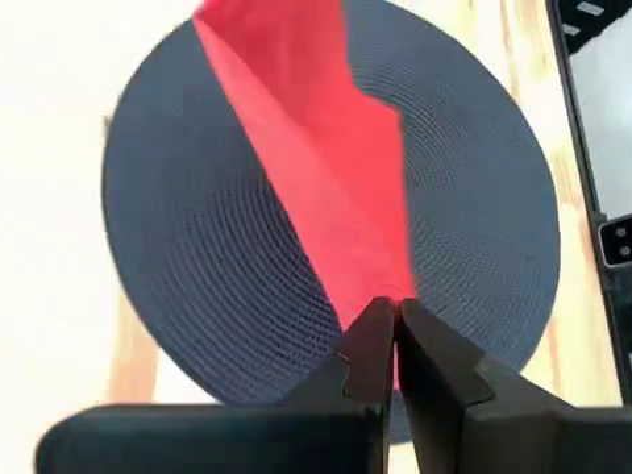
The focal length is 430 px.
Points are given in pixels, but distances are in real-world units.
how far between pixel (418, 224) and pixel (624, 74)
A rough figure will do. Write numbers in words.
Eighty-three inches
Estimate the real-world distance between pixel (75, 439) and pixel (622, 435). A rough figure will do. Write numbers in words.
Two inches
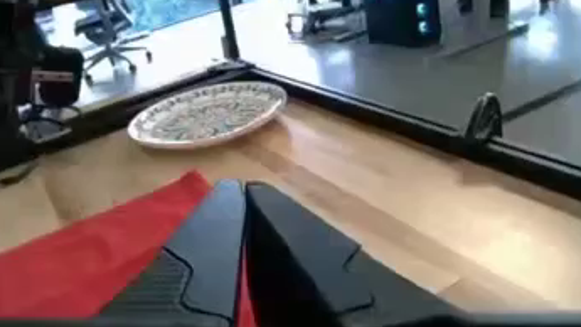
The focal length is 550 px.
how far between pixel (393, 68) and pixel (46, 140)
A rough figure will do. Write numbers in words.
One hundred fifteen inches
Estimate the real-world distance between pixel (293, 29) and pixel (565, 208). A rough figure will do. Write numbers in words.
One hundred seventy-one inches
